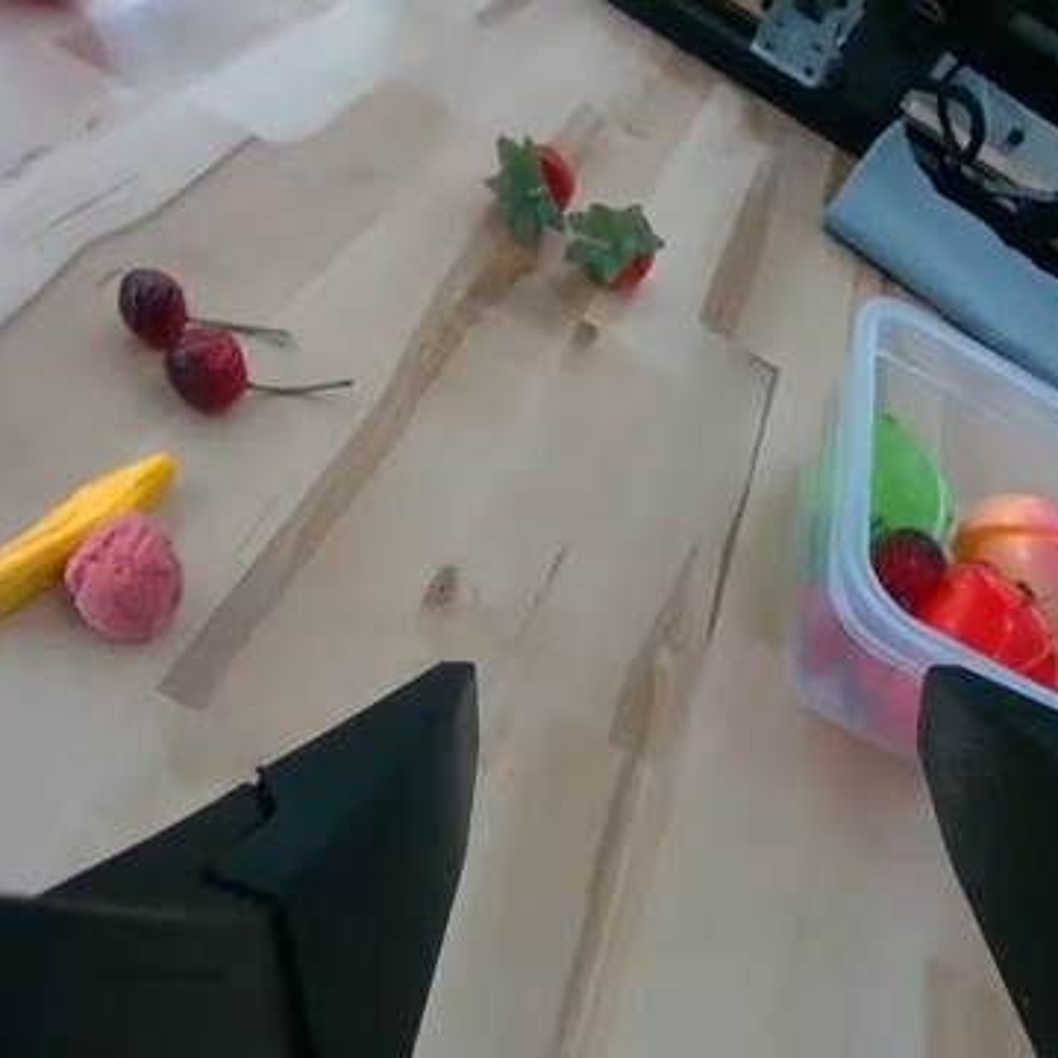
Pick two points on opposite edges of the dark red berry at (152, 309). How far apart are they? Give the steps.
Actual size ≈ 2.2 cm
Edge pixels: (152, 268), (152, 345)
Size in the image = 345 - 268 = 77 px
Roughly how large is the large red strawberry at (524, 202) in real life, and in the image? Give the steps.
Actual size ≈ 3.9 cm
Edge pixels: (514, 237), (542, 144)
Size in the image = sqrt((542 - 514)^2 + (237 - 144)^2) = 97 px
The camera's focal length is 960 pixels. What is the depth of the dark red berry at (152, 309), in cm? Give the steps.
Depth = focal length * actual size / size in the image = 960 * 2.2 / 77 = 27.4 cm
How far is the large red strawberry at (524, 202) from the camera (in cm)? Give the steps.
Depth = focal length * actual size / size in the image = 960 * 3.9 / 97 = 38.6 cm
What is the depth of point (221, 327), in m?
0.301
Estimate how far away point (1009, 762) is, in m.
0.086
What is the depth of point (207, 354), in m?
0.270
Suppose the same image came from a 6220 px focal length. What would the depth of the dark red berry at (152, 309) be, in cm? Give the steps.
Depth = focal length * actual size / size in the image = 6220 * 2.2 / 77 = 177.7 cm
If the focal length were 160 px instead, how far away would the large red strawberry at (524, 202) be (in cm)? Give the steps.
Depth = focal length * actual size / size in the image = 160 * 3.9 / 97 = 6.4 cm
